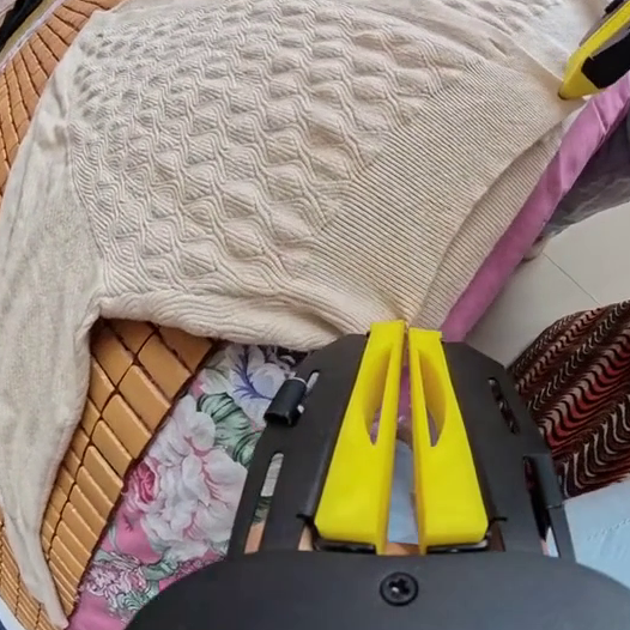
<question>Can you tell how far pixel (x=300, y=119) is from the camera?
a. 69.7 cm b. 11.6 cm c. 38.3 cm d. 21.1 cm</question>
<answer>d. 21.1 cm</answer>
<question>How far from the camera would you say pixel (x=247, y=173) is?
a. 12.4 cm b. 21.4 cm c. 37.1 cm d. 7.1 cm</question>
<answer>b. 21.4 cm</answer>
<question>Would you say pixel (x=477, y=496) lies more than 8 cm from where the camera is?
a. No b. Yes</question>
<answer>a. No</answer>
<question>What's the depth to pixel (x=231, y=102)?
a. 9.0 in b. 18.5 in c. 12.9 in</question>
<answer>a. 9.0 in</answer>
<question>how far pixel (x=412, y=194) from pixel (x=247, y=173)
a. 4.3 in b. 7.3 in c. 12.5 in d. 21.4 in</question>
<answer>a. 4.3 in</answer>
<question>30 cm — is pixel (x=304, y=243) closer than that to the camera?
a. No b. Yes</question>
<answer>b. Yes</answer>
